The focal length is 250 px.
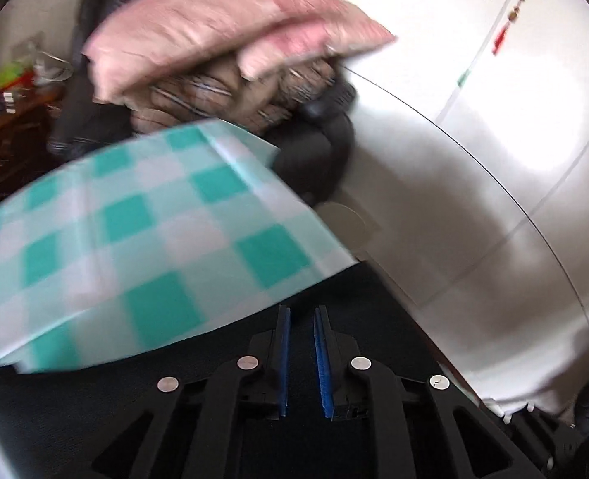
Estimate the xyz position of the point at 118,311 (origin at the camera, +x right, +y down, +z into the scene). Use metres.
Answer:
(-0.142, 0.055, 0.165)

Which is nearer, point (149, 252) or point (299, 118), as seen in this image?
point (149, 252)

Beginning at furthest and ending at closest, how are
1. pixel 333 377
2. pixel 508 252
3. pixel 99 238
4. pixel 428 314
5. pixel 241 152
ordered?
pixel 428 314, pixel 508 252, pixel 241 152, pixel 99 238, pixel 333 377

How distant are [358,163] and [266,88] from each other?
570 mm

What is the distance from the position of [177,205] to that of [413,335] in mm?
255

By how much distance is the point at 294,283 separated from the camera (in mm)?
226

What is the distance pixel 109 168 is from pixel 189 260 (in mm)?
180

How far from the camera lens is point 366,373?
0.070 meters

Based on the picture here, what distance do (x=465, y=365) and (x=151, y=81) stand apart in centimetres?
159.2

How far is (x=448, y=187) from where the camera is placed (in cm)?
81.4

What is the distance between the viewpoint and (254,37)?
18.69 inches

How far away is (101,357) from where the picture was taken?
138 millimetres

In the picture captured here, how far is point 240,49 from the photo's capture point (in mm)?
517

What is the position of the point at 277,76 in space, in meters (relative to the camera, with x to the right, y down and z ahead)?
(-0.047, -0.449, 0.604)

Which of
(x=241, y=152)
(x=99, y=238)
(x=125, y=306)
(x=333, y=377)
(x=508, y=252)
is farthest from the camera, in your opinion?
(x=508, y=252)

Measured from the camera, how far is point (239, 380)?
66mm

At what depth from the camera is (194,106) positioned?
0.473m

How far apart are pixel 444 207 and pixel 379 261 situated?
43.3cm

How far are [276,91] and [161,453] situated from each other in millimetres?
760

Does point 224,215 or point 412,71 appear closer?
point 224,215

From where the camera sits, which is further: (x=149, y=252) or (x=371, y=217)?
(x=371, y=217)

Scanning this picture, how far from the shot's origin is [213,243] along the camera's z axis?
229mm

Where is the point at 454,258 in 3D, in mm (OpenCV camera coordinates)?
(642, 70, 892)
